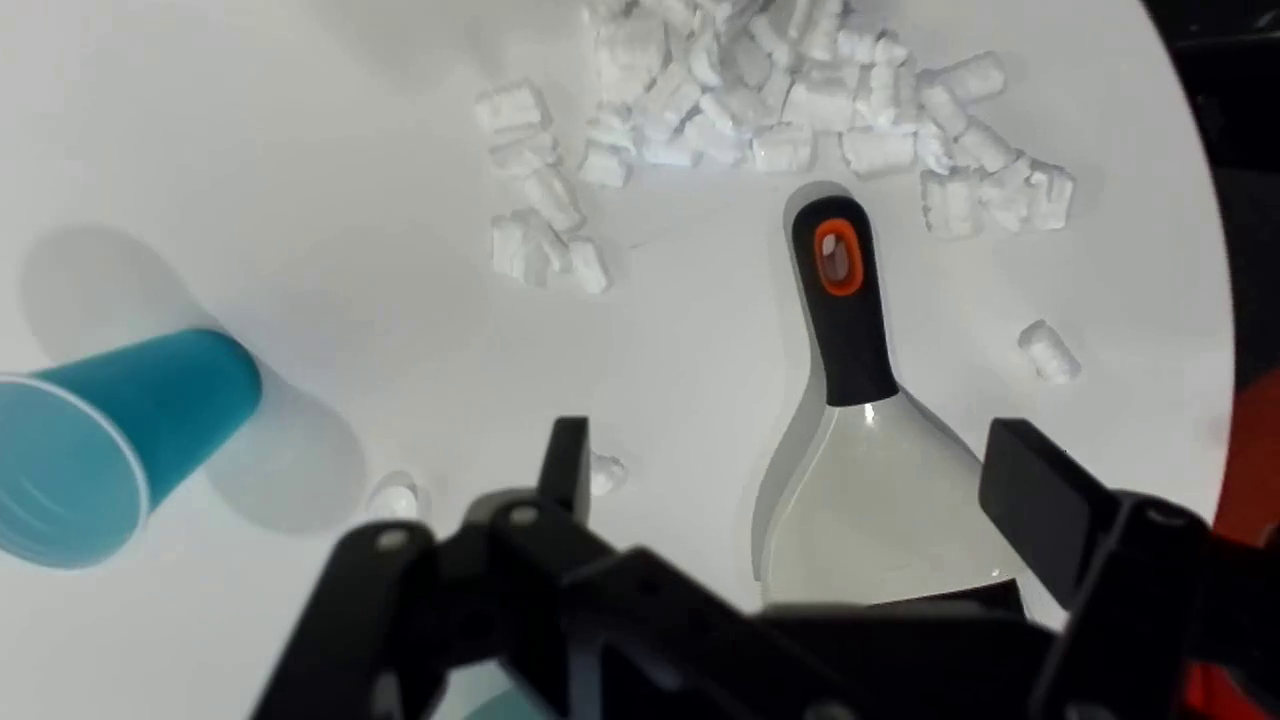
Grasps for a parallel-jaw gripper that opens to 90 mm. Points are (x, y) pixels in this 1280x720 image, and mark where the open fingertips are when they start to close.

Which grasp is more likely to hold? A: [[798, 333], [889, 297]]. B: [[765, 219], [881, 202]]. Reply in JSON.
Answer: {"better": "A", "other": "off_balance"}

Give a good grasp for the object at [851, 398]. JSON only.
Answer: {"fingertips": [[783, 310], [895, 285]]}

